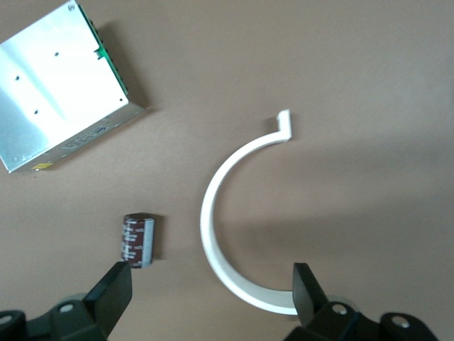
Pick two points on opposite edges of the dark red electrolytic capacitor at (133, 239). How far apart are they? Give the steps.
True size: about 2.8 cm
Endpoints: (122, 239), (153, 241)
Size in pixels = sqrt((153 - 122)^2 + (241 - 239)^2) = 31 px
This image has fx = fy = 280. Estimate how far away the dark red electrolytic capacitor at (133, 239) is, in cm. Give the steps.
Distance = focal length * true size / size in pixels = 280 * 2.8 / 31 = 25.3 cm
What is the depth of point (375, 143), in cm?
25.6
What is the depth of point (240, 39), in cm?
25.9
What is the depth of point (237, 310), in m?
0.278
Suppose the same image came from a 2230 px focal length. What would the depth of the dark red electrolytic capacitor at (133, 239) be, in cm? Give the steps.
Distance = focal length * true size / size in pixels = 2230 * 2.8 / 31 = 201.4 cm
